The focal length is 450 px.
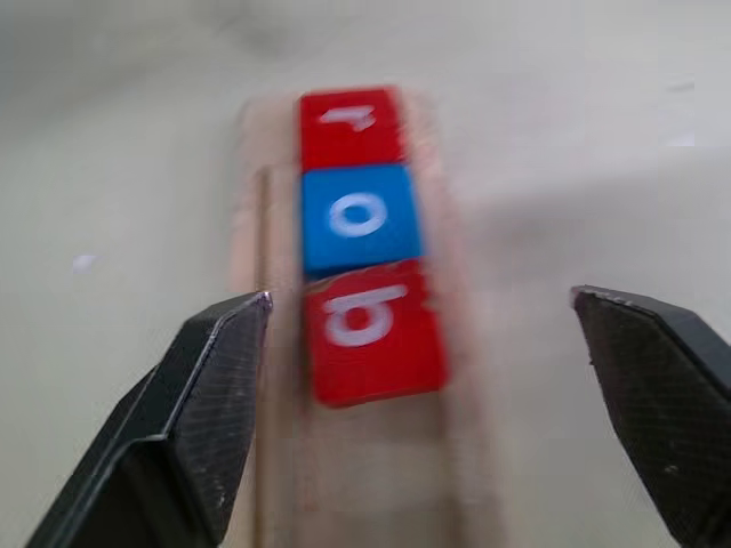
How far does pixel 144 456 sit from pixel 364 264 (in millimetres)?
73

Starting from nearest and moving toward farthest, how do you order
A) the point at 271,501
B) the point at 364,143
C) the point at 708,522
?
the point at 708,522 < the point at 271,501 < the point at 364,143

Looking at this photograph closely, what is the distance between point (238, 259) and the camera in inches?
4.98

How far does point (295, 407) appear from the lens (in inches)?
4.23

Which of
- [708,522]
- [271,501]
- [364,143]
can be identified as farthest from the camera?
[364,143]

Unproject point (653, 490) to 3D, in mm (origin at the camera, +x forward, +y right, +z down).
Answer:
(72, 48, 35)

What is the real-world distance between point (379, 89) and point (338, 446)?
110 mm

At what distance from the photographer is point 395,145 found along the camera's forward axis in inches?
5.35

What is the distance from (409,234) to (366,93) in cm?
5.5

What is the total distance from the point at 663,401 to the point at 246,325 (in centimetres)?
7.0

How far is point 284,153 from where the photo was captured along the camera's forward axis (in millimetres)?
142

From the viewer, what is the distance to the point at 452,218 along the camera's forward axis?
13.5 centimetres

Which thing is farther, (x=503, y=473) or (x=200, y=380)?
(x=503, y=473)

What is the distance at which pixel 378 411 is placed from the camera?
0.107m

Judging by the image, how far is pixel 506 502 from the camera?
0.098 metres

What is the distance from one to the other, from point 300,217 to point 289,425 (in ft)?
0.189

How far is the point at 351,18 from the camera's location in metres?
0.176

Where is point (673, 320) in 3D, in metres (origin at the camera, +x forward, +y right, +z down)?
(0.071, 0.050, 0.007)

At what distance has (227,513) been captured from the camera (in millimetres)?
68

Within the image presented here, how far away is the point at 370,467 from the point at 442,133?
0.105 m

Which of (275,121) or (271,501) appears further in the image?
(275,121)

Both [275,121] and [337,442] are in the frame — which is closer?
[337,442]

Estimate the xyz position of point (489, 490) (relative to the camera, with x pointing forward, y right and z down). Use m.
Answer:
(0.099, 0.029, 0.048)
